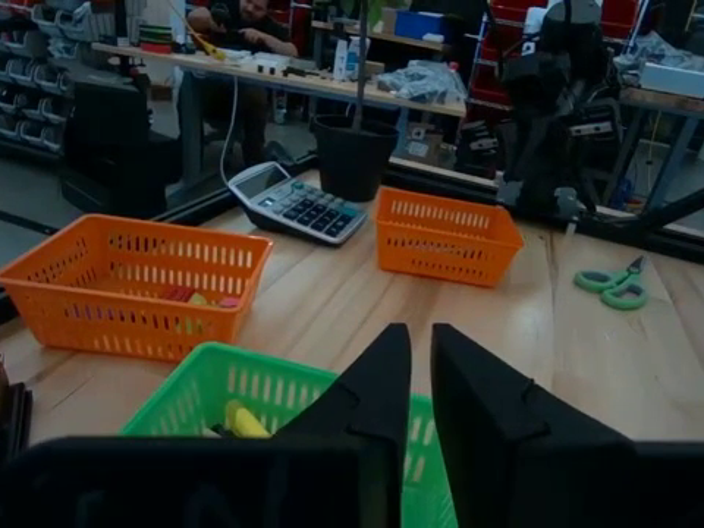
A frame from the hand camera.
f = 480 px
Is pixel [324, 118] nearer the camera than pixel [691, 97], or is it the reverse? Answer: pixel [324, 118]
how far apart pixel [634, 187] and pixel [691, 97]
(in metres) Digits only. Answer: 1.40
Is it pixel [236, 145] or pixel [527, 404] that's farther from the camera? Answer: pixel [236, 145]
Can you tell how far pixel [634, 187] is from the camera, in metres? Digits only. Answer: 3.29
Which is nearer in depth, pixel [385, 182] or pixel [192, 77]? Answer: pixel [385, 182]
